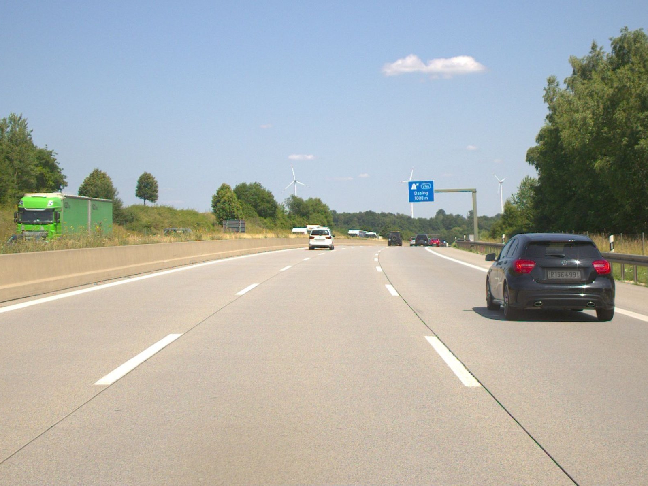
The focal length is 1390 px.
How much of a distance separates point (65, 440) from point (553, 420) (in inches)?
150

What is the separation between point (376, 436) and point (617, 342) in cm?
890

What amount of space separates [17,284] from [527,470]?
19.9 metres

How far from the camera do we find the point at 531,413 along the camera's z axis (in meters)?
11.4

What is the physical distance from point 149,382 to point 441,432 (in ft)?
13.3

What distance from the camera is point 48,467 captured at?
8.67 meters

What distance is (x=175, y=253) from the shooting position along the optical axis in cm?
4978

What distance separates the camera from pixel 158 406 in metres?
11.7

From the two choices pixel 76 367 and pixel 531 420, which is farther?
pixel 76 367

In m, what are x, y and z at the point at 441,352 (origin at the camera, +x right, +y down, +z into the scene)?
(1.42, 1.32, 16.73)

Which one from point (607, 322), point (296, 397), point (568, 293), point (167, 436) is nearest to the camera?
point (167, 436)

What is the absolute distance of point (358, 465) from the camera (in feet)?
29.1

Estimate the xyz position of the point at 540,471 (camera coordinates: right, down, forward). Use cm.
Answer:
(135, 142, 866)

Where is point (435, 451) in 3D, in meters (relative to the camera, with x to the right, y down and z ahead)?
(0.75, 1.40, 9.38)

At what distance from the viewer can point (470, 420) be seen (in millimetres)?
10966

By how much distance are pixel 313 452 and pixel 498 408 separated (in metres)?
2.87

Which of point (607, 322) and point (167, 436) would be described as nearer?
point (167, 436)

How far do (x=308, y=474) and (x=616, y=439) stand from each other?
8.88 ft

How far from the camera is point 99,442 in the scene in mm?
9812

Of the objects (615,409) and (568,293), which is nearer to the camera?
(615,409)

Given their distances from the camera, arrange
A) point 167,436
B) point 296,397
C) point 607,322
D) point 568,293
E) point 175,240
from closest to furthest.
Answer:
point 167,436, point 296,397, point 568,293, point 607,322, point 175,240

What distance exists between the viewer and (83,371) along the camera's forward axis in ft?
46.8

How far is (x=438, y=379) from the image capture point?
13.8 meters
